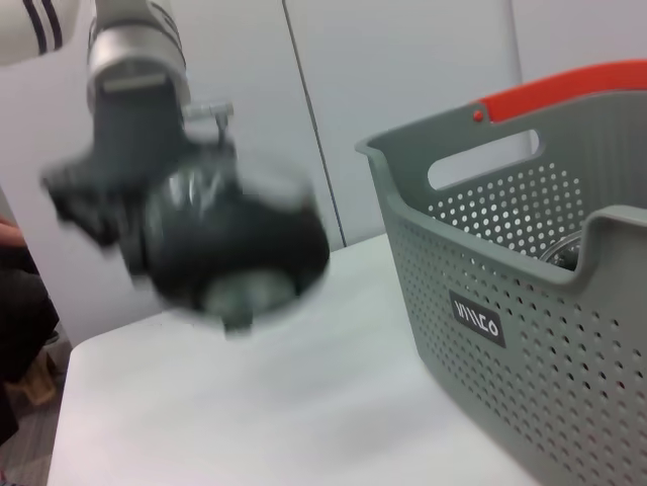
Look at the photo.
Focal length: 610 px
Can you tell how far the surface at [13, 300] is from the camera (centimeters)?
around 220.1 cm
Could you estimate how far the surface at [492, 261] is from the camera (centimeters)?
around 31.3 cm
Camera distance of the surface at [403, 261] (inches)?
around 18.5 in
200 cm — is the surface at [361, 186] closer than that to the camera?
yes
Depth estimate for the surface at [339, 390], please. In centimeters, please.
around 53.8 cm
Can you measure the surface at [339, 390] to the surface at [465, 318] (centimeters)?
around 18.8 cm
